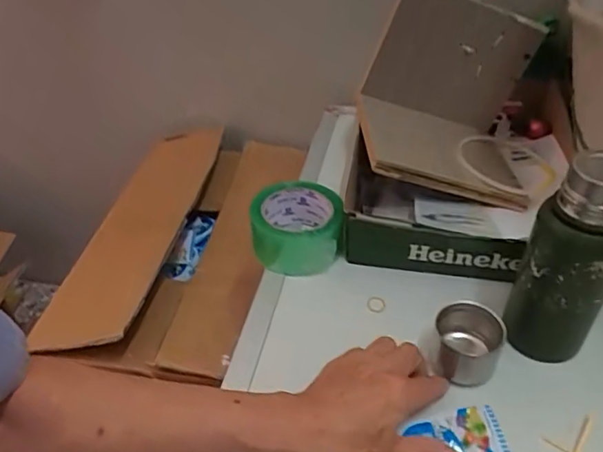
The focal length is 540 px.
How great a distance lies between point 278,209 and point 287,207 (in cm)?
1.5

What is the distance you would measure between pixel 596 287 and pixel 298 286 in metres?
0.337

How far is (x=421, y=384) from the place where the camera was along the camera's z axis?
0.453m

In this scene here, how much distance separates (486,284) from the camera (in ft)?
1.939

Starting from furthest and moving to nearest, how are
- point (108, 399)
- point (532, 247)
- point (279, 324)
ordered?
point (279, 324) → point (532, 247) → point (108, 399)

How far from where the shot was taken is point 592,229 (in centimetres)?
42.9

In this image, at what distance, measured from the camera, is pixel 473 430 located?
45.7 cm

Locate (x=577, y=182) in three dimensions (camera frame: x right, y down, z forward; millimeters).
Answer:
(212, -33, 415)

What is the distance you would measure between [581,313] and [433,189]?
0.225 metres

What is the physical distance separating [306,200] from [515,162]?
323 mm

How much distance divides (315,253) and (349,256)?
0.061 metres

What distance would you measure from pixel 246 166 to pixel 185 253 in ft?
0.690

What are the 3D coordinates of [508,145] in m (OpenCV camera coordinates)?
(0.284, -0.111, 0.740)

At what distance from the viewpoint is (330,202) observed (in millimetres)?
622

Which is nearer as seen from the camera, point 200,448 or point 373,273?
point 200,448

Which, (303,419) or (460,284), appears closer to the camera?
(303,419)

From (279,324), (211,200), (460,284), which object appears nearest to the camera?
(460,284)

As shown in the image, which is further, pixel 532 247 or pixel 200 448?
pixel 532 247

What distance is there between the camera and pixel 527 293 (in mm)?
484

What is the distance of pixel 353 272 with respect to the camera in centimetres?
62.3

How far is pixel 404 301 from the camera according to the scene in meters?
0.628

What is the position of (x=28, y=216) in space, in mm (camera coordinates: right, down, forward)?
(-525, -18, 1039)

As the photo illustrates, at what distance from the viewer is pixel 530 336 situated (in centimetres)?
50.3
